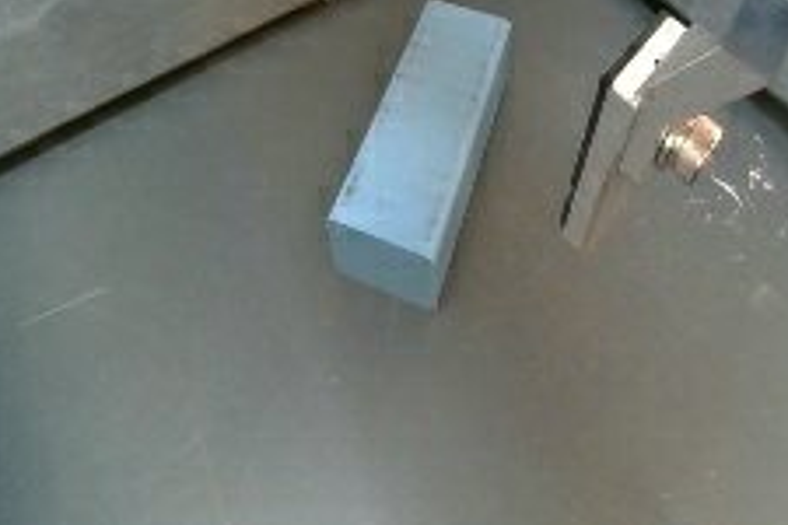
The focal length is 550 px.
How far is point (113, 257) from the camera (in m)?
0.21
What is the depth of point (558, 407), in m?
0.18
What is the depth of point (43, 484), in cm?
17.3
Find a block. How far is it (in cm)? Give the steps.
Location: (394, 222)
Opposite edges: (368, 134), (476, 167)
Size in pixels = √((476 − 368)² + (167 − 134)²) = 113 px
Actual size ≈ 4.1 cm
Distance from the camera = focal length × actual size ÷ size in pixels = 550 × 4.1 ÷ 113 = 20.0 cm
